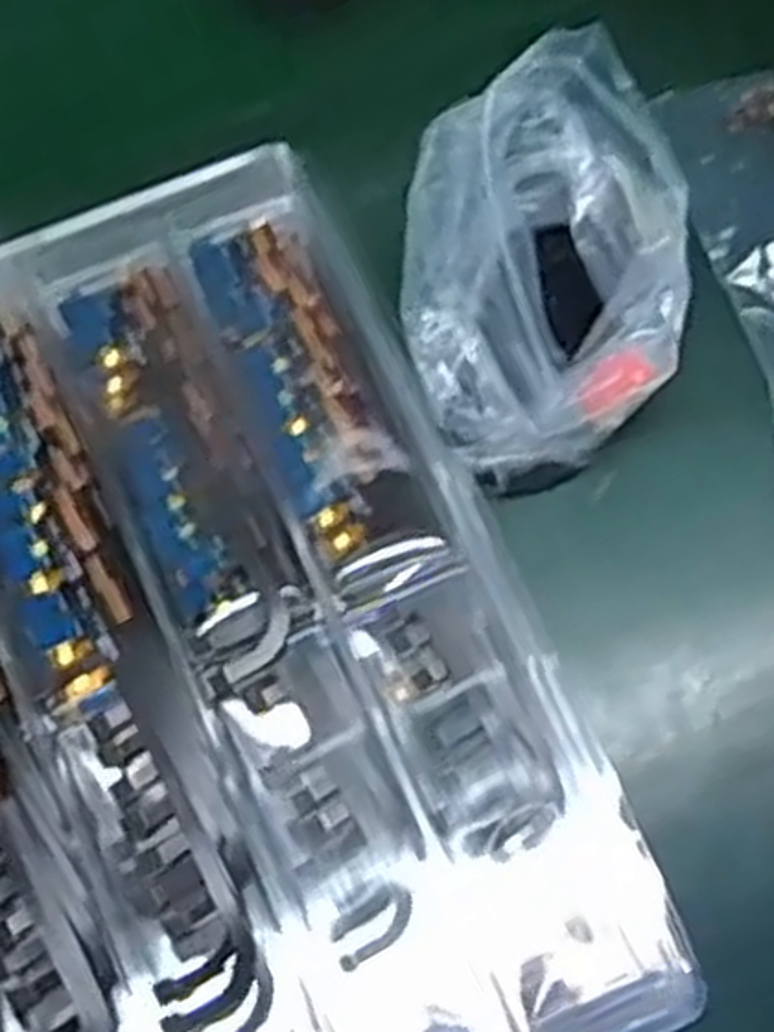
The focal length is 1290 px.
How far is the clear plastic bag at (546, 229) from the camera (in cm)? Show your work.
Edge pixels: (546, 32), (546, 486)
Physical size ≈ 14.1 cm
Size in pixels = 486 - 32 = 454 px
Depth = focal length · physical size / size in pixels = 1290 · 14.1 / 454 = 40.1 cm
